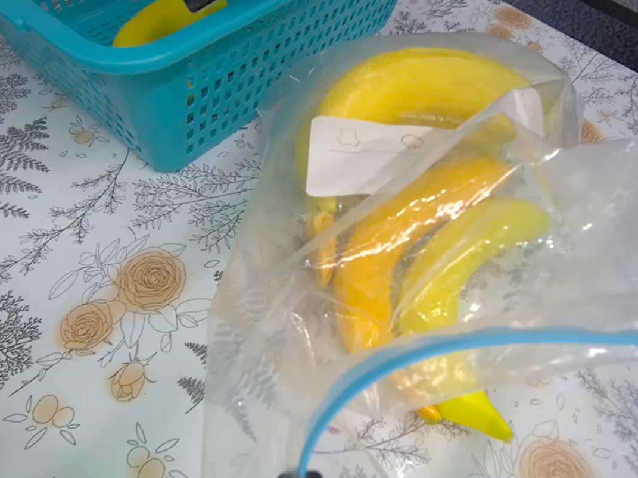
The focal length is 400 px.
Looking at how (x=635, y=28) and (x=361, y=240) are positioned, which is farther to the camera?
(x=635, y=28)

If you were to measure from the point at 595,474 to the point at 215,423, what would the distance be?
0.192 meters

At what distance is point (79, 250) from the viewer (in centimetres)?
23.5

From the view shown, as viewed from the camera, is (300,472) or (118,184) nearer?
(300,472)

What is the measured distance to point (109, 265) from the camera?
23.2 centimetres

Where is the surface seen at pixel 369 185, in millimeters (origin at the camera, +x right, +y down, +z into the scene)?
(23, -23, 190)

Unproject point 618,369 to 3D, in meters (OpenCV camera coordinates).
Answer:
(0.173, 0.072, 0.241)

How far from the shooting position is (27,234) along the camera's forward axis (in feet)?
0.772

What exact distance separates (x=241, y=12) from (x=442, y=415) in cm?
21.3

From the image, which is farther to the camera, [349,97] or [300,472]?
[349,97]

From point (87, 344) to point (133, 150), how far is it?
12.8cm

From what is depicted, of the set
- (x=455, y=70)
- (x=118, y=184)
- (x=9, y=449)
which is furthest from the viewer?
(x=118, y=184)

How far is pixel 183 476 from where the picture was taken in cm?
17.6

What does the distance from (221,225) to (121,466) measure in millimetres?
139

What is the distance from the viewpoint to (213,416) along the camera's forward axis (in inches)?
7.57

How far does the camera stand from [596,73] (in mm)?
426

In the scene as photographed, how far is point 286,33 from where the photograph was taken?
26.7cm

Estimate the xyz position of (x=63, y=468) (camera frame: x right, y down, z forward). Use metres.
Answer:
(-0.117, 0.098, 0.170)

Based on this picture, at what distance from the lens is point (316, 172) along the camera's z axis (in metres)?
0.192

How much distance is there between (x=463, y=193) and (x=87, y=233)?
21.6 centimetres

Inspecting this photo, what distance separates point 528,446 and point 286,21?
265 millimetres

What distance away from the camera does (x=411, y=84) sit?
225 millimetres

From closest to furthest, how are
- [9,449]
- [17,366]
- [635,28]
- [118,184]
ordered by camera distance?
[9,449]
[17,366]
[118,184]
[635,28]
